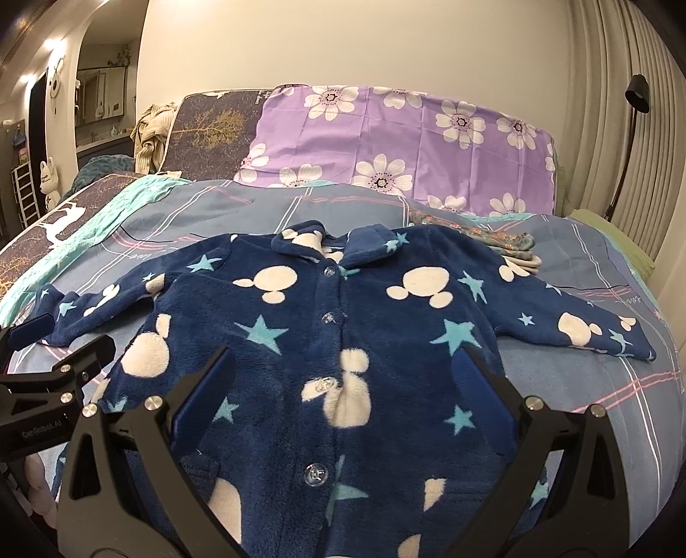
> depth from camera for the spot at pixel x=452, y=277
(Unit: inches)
Depth: 13.1 inches.
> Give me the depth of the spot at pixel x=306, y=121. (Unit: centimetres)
Approximately 99.8 centimetres.
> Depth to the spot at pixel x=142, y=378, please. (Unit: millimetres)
The camera is 177 millimetres from the spot at pixel x=142, y=378.
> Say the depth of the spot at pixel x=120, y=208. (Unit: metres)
Looks like 0.532 metres.
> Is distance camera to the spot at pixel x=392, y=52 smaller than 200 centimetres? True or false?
True
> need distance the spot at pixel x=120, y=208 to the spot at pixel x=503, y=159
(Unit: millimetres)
~1451 millimetres
